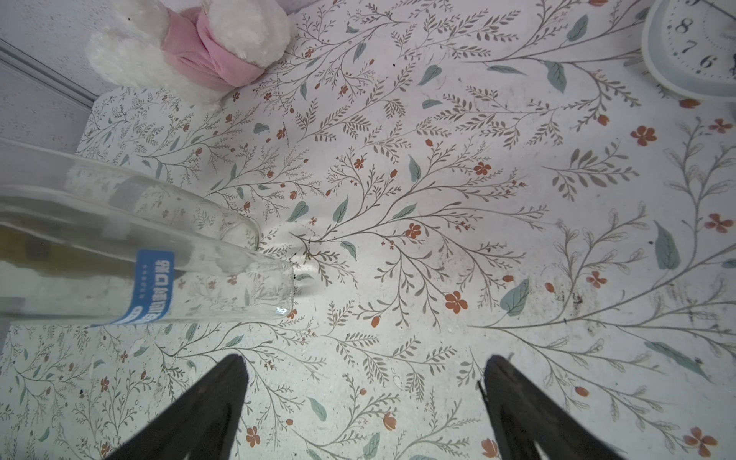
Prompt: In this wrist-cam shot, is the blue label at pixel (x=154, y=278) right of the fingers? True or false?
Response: False

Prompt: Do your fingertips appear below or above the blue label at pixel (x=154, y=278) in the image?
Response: Below

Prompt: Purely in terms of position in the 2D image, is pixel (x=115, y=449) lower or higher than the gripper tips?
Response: Lower

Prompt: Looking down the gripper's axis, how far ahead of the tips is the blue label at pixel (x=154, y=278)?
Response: 2.8 inches

